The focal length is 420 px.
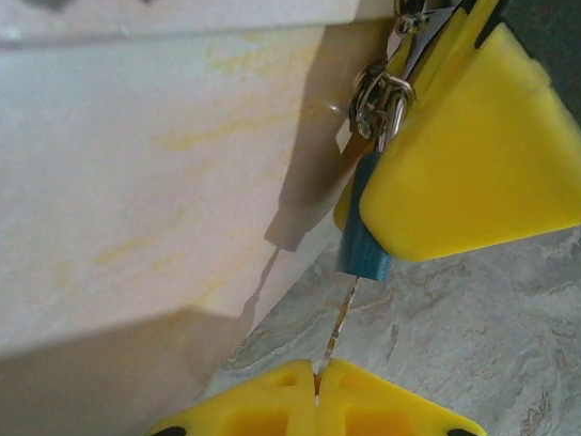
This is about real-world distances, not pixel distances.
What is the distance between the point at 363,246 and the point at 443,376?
8.49 inches

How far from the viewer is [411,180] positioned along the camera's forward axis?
0.237 feet

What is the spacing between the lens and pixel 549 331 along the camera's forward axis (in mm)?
333

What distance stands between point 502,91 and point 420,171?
0.017 metres

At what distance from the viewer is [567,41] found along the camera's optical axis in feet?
0.200

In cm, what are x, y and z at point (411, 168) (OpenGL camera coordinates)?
(2.1, 0.9, -7.2)

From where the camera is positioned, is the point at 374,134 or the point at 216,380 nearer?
the point at 374,134

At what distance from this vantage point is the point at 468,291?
12.08 inches

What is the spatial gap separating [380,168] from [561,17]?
35 mm

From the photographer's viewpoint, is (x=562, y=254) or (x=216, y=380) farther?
(x=562, y=254)

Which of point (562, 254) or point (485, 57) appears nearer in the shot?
point (485, 57)

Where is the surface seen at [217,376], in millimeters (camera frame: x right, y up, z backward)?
(-34, -73, -193)

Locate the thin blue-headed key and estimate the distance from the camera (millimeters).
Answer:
[365, 251], 81 millimeters

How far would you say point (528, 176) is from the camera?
65 mm

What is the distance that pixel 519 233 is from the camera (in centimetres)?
7.0

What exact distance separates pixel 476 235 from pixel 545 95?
0.025 m

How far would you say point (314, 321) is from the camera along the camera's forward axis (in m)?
0.231

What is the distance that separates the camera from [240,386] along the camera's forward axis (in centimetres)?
7.8
